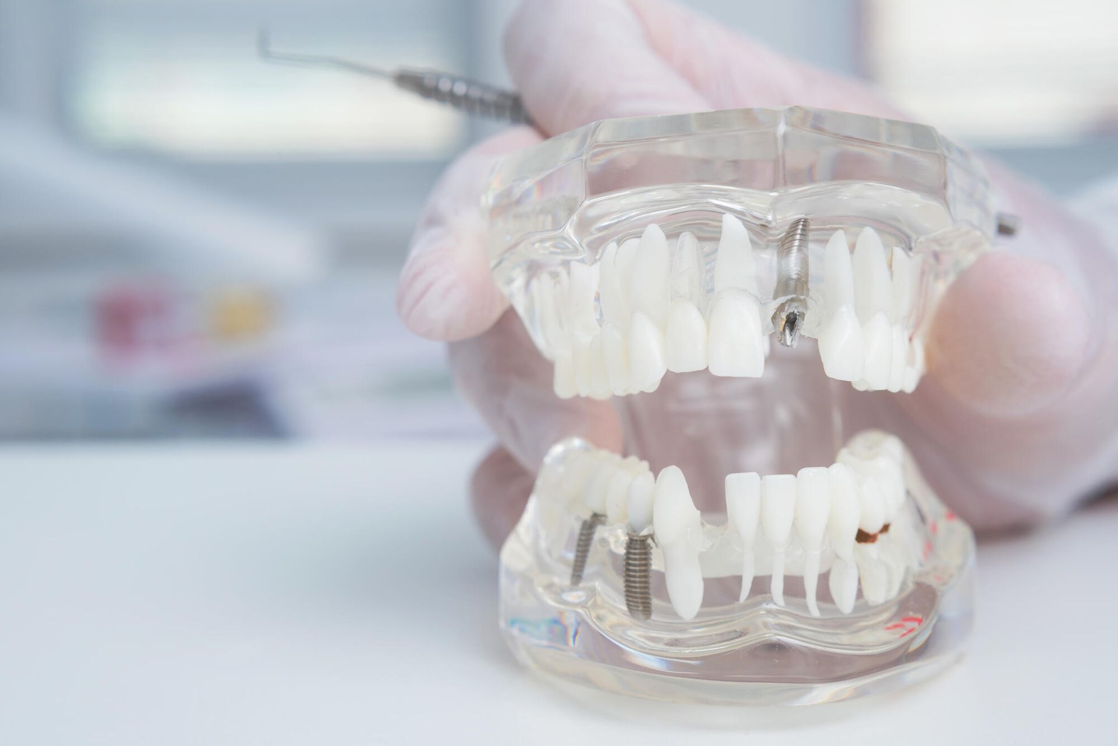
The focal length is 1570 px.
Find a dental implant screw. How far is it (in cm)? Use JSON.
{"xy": [792, 283], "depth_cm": 20.9}
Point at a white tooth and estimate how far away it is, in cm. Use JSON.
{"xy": [679, 540], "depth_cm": 21.1}
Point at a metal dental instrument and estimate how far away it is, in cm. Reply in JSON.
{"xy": [413, 82], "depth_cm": 29.5}
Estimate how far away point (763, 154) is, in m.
0.202
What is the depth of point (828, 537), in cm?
21.4
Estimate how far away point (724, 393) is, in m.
0.280
